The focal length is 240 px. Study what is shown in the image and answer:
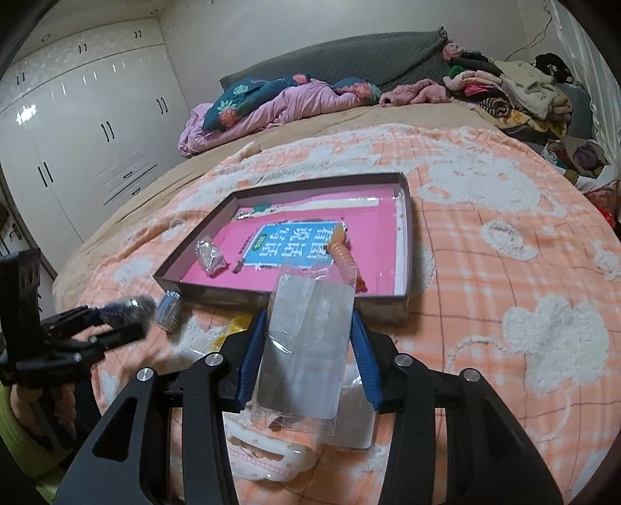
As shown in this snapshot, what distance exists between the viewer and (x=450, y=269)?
200mm

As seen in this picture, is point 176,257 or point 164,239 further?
point 164,239

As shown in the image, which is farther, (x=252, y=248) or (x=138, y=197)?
(x=138, y=197)

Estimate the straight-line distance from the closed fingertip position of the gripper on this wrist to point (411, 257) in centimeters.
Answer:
11.2

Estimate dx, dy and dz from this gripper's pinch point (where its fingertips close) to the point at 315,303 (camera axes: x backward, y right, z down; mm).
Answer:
(14, 2, -13)

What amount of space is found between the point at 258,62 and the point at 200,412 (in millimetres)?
2666

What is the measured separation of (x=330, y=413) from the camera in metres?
0.091

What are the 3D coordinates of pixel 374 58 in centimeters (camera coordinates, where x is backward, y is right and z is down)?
(-137.4, 53.1, -158.0)

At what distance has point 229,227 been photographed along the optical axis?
387 millimetres

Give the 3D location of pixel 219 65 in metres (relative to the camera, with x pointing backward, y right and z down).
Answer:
(-1.858, -0.979, -2.079)

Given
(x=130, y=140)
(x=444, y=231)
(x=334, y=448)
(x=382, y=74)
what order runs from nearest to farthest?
(x=334, y=448) < (x=444, y=231) < (x=382, y=74) < (x=130, y=140)

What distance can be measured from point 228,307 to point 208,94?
2.924 meters

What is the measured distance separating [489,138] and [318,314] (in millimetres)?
682

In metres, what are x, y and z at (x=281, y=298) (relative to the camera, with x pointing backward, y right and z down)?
(-0.117, -0.013, 0.021)

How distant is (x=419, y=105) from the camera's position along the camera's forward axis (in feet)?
3.293

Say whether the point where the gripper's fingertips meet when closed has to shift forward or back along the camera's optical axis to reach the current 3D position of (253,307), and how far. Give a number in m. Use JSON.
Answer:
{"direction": "forward", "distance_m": 0.091}

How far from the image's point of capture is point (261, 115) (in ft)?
4.426

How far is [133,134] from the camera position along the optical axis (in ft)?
5.684

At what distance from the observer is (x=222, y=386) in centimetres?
6.5

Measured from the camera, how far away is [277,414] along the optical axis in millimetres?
90

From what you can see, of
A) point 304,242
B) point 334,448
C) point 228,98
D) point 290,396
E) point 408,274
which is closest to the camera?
point 290,396

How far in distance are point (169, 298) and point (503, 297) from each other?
34.7cm

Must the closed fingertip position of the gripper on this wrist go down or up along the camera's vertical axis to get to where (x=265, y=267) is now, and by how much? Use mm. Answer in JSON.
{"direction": "up", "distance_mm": 23}

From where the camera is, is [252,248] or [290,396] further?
[252,248]

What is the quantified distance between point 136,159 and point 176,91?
1.070 metres

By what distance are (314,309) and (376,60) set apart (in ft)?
6.900

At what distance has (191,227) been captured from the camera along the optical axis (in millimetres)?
438
